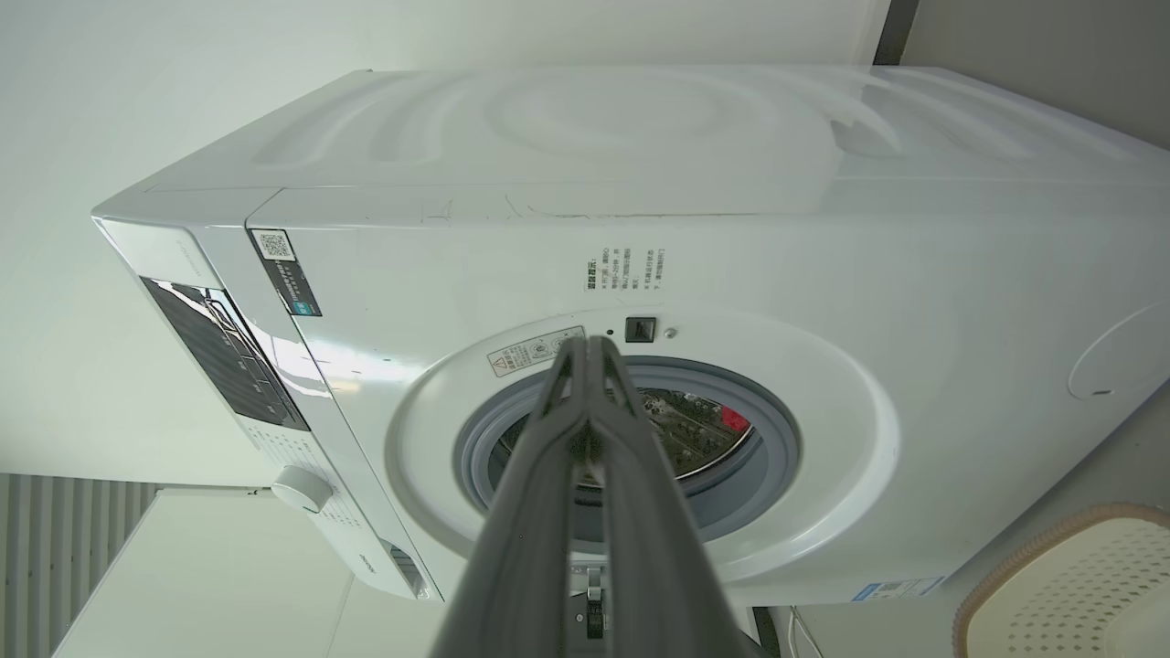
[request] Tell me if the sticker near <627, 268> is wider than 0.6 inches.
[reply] yep
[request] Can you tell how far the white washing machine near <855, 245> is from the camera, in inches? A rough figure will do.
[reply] In this image, the depth of the white washing machine near <855, 245> is roughly 11 inches.
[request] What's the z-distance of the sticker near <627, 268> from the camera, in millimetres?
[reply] The sticker near <627, 268> sits 277 millimetres from the camera.
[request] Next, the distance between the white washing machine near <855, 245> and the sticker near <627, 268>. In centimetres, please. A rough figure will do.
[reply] distance from the white washing machine near <855, 245> to the sticker near <627, 268> is roughly 14 centimetres
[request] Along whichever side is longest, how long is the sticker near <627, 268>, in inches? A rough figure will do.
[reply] In real life, the sticker near <627, 268> is about 2 inches long.
